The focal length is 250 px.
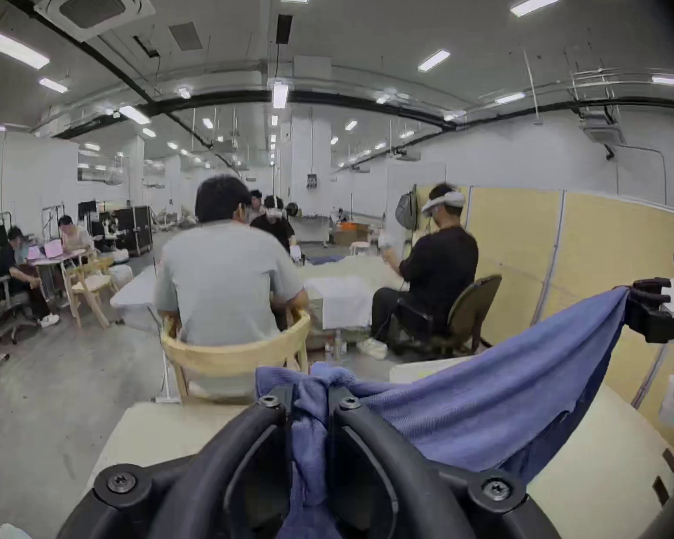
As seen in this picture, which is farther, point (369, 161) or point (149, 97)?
point (369, 161)

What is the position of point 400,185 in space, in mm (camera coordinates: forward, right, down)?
(3386, 937, -1208)

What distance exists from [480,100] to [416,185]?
6.792m

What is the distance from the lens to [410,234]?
301.0 centimetres

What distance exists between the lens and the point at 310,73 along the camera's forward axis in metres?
5.033

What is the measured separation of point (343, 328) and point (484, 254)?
4.605 ft

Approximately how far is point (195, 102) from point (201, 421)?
20.189ft

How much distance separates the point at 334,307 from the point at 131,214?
551.7 cm

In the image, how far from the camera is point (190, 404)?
0.643 metres

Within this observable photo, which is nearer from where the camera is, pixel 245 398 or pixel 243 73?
pixel 245 398

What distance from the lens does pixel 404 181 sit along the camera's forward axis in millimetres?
3332

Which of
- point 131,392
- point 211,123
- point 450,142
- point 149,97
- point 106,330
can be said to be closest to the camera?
point 131,392

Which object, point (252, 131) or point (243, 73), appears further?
point (252, 131)

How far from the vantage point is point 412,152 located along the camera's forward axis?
837.9cm

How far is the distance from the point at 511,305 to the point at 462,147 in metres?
7.212

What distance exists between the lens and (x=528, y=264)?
4.929 ft

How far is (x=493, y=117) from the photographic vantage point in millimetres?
4585

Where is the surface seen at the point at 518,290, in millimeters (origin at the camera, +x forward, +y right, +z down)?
(1581, 1409, 148)

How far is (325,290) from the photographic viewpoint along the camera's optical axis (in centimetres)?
175.4

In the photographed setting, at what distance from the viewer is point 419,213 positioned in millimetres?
2855

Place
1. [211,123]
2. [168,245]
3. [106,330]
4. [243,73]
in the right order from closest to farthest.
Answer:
[168,245] → [106,330] → [243,73] → [211,123]

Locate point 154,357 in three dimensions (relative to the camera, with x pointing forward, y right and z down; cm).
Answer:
(147.7, -140.2, 68.0)

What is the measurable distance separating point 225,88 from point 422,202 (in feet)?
17.153
